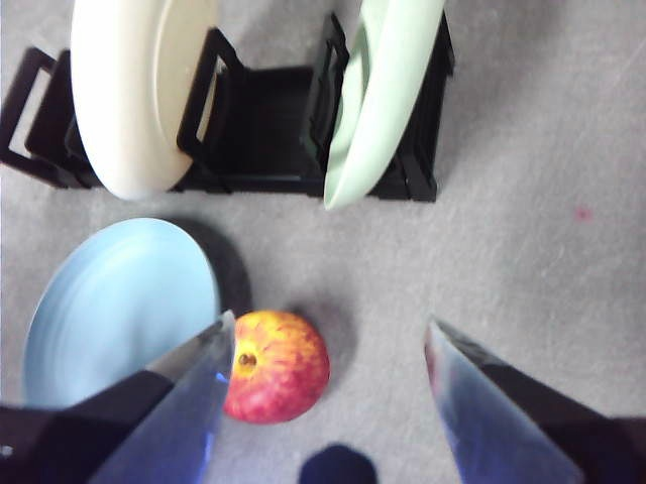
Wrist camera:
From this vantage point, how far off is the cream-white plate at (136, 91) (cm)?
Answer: 26.2 centimeters.
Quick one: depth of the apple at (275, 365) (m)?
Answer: 0.265 meters.
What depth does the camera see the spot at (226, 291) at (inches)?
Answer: 14.6 inches.
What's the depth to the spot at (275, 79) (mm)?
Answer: 401 millimeters.
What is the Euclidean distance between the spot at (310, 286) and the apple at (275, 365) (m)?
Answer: 0.090 meters.
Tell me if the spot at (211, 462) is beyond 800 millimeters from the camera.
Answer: No.
